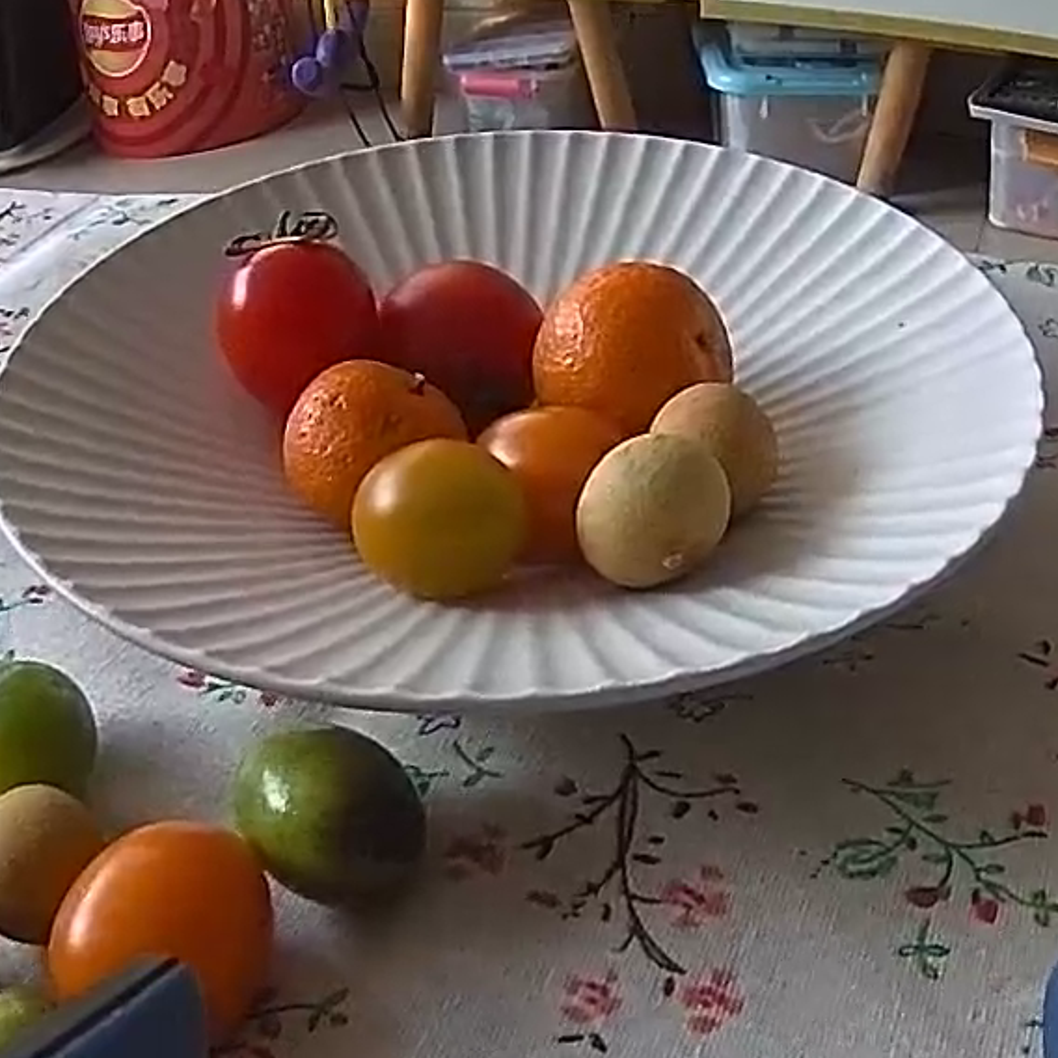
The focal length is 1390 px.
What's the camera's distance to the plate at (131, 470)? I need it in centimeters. 25.9cm
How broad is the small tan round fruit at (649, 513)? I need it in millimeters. 28mm
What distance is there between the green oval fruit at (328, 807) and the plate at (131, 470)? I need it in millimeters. 98mm
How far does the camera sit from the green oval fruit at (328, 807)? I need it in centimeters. 20.1cm
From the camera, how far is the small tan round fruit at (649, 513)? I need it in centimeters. 23.3cm
